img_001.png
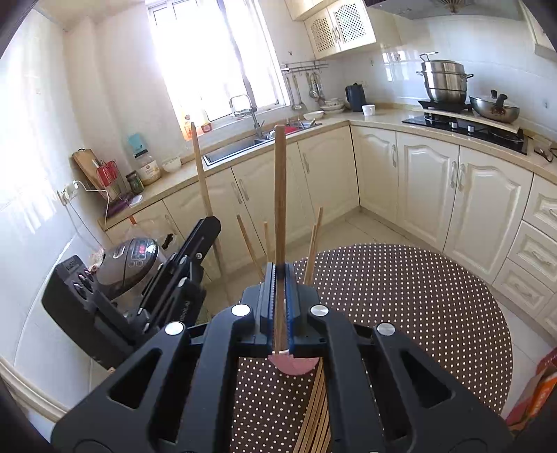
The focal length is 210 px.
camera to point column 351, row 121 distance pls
1.261 m
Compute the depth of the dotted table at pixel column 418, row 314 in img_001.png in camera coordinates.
0.280 m
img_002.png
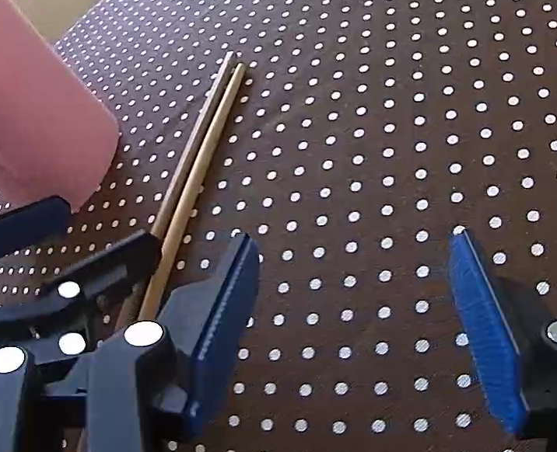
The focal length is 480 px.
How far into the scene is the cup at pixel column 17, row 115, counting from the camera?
0.198 m
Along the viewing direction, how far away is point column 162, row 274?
0.189 m
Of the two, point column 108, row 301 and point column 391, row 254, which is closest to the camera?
point column 391, row 254
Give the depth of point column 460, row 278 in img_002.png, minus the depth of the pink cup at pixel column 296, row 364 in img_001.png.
-0.142 m
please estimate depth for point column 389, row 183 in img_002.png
0.161 m
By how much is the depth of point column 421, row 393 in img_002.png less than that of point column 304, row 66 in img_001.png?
1.389 m
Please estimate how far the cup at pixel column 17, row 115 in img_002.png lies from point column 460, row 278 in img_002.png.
0.197 m
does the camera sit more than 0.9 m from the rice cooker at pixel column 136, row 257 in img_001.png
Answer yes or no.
no
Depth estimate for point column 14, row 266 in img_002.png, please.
0.247 m
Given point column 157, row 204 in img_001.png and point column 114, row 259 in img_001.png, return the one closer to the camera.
point column 114, row 259 in img_001.png
